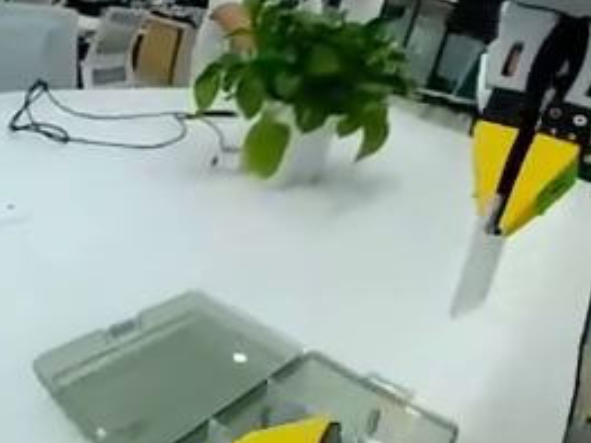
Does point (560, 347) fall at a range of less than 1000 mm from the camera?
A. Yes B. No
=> A
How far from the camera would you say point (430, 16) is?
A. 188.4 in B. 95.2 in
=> A
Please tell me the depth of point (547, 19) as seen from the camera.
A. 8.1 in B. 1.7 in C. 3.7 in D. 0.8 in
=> A
